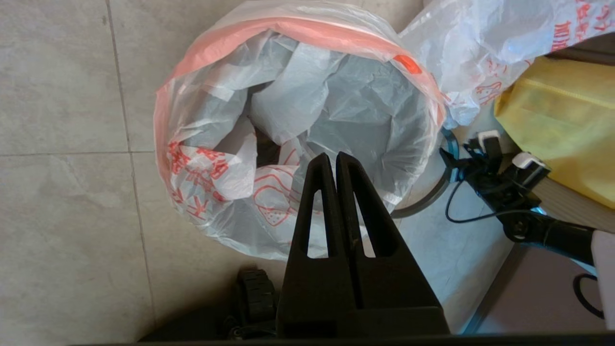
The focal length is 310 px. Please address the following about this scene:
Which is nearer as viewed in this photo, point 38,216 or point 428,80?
point 428,80

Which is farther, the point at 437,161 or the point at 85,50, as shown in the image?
the point at 437,161

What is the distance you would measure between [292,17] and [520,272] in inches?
49.84

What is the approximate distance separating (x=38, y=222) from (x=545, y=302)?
1407 mm

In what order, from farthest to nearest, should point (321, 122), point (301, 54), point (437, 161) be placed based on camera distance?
point (437, 161) > point (321, 122) > point (301, 54)

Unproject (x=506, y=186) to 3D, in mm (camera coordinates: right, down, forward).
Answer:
(360, 16, 550)

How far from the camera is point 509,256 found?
113.0cm

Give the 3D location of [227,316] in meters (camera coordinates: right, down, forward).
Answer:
(-0.160, 0.286, 0.635)

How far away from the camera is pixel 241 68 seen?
225mm

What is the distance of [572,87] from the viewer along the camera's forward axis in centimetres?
54.8

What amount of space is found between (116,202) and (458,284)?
1094mm

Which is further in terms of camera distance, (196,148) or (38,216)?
(38,216)

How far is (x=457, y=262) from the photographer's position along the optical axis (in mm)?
1027

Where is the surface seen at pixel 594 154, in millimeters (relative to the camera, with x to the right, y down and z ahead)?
(539, -42, 570)

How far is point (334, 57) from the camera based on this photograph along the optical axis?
0.241 meters

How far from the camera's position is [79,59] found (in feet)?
1.396

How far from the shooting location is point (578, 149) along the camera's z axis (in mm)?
581

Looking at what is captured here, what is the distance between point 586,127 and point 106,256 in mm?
913

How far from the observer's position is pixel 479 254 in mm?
1053

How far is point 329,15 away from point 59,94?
42.1 cm

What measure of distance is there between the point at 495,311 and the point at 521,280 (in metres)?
0.186

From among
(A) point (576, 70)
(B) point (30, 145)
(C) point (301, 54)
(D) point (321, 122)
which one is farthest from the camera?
(A) point (576, 70)

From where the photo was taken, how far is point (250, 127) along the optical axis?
1.084 feet
